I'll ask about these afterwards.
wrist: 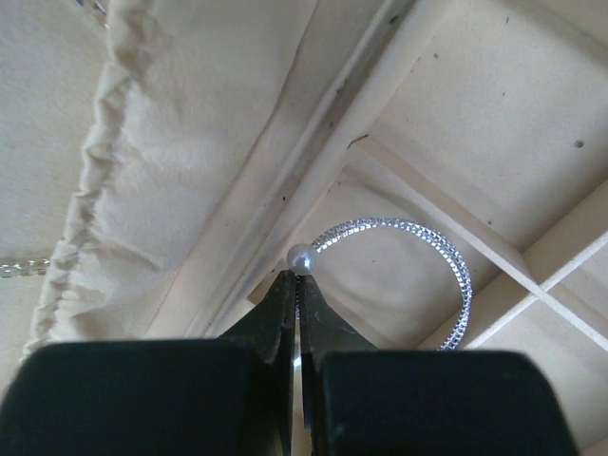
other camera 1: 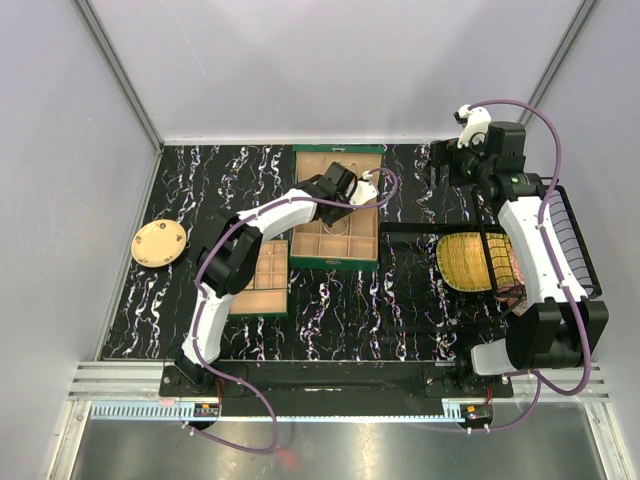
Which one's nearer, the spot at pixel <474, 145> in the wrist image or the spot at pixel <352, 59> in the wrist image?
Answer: the spot at pixel <352, 59> in the wrist image
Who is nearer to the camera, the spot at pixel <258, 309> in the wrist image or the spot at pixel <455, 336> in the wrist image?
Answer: the spot at pixel <258, 309> in the wrist image
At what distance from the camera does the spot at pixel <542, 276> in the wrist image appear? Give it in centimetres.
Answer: roughly 12.2 cm
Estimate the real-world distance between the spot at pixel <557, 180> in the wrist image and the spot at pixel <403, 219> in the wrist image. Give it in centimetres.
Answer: roughly 5.7 cm
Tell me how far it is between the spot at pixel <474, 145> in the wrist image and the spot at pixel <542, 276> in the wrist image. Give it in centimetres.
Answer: roughly 5.3 cm
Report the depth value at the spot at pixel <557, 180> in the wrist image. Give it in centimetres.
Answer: roughly 13.5 cm
